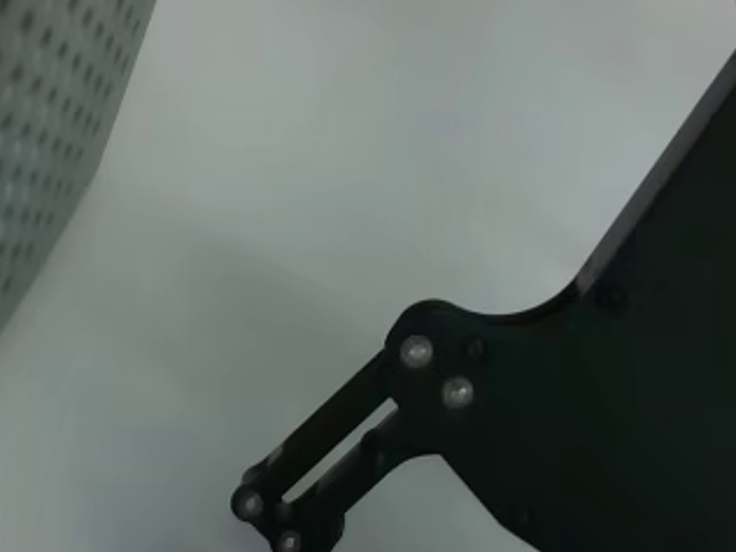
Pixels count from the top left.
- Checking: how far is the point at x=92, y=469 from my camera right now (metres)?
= 0.300
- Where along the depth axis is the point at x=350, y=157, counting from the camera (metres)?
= 0.395
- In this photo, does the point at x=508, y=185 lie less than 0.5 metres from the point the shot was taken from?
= Yes.
